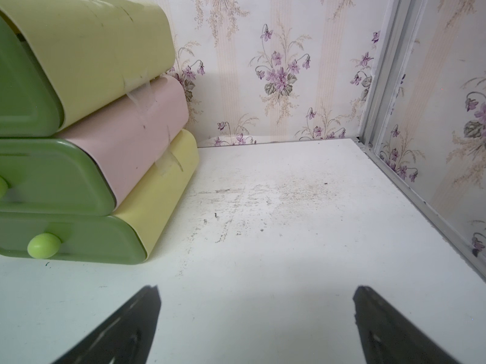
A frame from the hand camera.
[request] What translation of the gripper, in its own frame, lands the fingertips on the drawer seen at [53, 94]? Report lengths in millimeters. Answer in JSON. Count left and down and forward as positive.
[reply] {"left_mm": 131, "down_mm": -75, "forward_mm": 79}
